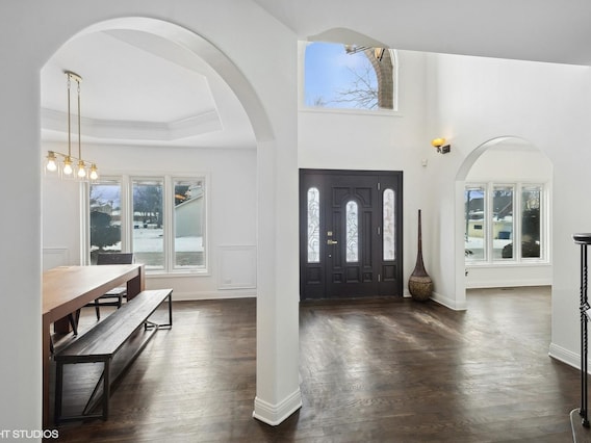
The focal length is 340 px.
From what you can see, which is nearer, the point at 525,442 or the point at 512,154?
the point at 525,442

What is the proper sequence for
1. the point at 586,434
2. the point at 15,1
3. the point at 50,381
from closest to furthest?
the point at 15,1
the point at 586,434
the point at 50,381

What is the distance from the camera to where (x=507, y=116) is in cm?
363

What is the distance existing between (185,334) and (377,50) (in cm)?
508

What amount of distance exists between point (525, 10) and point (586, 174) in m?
1.56

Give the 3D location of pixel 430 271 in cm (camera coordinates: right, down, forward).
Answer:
(216, 81, 533)

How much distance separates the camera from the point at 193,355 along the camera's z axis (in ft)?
10.6

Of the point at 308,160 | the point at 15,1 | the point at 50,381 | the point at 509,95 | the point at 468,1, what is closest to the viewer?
the point at 15,1

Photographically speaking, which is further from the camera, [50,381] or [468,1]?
[50,381]

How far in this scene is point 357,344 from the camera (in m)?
3.42

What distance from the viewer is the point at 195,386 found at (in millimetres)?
2613

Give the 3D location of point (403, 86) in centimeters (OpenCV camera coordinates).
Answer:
(178, -222, 551)

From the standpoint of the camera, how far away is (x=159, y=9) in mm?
1594

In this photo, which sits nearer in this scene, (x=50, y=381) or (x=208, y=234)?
(x=50, y=381)

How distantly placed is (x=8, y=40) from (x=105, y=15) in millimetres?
388

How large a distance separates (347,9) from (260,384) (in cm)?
236

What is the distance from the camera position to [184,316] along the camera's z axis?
14.9ft

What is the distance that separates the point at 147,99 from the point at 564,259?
472 cm

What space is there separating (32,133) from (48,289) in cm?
211

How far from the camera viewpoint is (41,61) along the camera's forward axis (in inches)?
49.5

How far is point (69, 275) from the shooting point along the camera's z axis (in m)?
3.52

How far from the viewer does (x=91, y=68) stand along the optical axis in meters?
3.22

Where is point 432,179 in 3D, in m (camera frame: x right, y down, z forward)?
(2.17, -0.66, 5.26)
